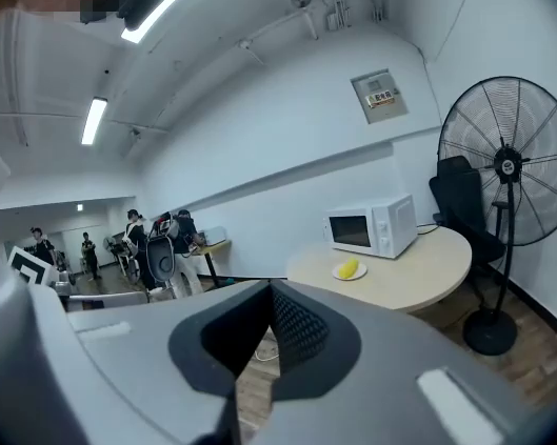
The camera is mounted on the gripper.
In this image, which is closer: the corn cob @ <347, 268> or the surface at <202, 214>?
the corn cob @ <347, 268>
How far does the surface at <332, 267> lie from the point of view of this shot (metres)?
0.783 m
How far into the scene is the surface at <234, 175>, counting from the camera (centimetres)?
203.6 cm
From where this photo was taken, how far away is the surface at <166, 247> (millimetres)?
1444 mm
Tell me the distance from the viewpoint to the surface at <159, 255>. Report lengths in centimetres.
142.9 cm
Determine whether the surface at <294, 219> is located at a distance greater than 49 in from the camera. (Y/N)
Y
